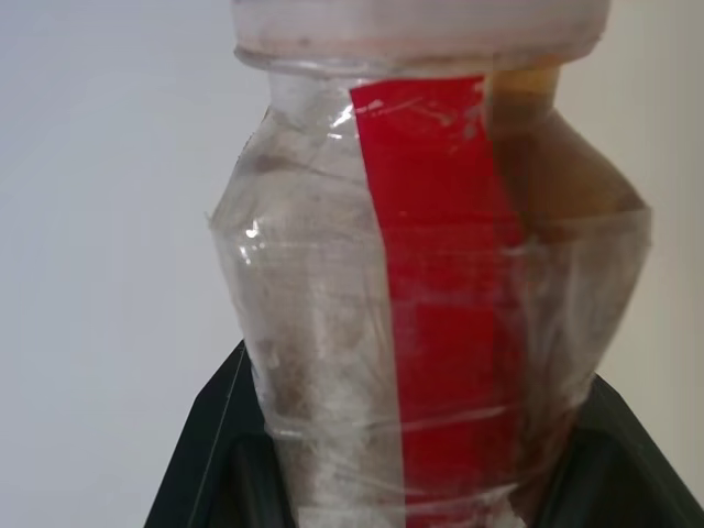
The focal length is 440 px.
the surface at (229, 381) observed depth: 2.8 inches
the surface at (281, 463) z distance from camera: 2.7 inches
distance from camera to the surface at (287, 493): 2.7 inches
distance the surface at (287, 493) to the surface at (246, 426): 0.6 inches
the surface at (196, 407) distance to camera: 2.8 inches
sensor-to-surface at (275, 508) distance: 2.6 inches
